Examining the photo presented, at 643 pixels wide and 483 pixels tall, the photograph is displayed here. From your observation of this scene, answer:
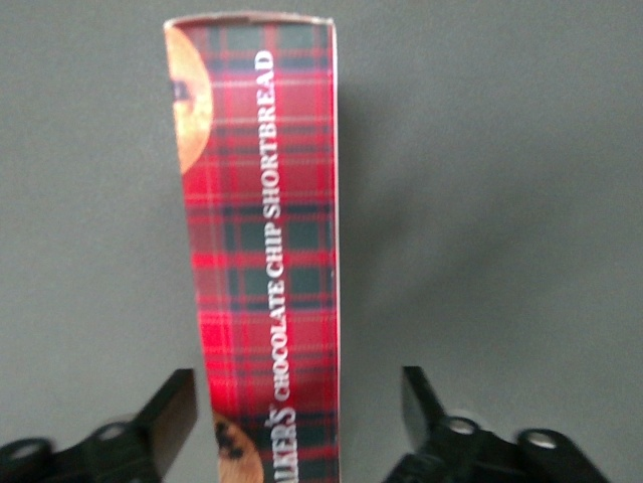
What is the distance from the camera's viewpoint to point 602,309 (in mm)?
199

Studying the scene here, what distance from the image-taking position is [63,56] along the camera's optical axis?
6.78 inches

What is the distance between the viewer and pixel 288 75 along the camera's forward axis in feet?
0.308

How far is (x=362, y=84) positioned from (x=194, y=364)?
6.45 inches

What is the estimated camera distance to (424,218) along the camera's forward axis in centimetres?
18.8

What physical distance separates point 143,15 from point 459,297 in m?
0.196

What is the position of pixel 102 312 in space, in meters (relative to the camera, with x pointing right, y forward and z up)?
(-0.115, 0.201, -0.034)

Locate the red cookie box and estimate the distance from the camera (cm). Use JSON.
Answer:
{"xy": [266, 253], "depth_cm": 10.5}

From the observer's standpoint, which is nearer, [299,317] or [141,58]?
[299,317]

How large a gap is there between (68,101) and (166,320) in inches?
4.45

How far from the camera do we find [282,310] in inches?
4.27

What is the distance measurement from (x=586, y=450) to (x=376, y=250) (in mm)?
168

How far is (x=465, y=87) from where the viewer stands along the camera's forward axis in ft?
0.571

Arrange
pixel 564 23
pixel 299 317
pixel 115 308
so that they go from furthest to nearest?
pixel 115 308
pixel 564 23
pixel 299 317

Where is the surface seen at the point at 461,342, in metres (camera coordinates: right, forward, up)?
(0.072, 0.203, -0.050)

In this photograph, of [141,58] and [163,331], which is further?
[163,331]

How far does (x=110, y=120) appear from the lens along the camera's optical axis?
179mm

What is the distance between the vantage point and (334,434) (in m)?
0.119
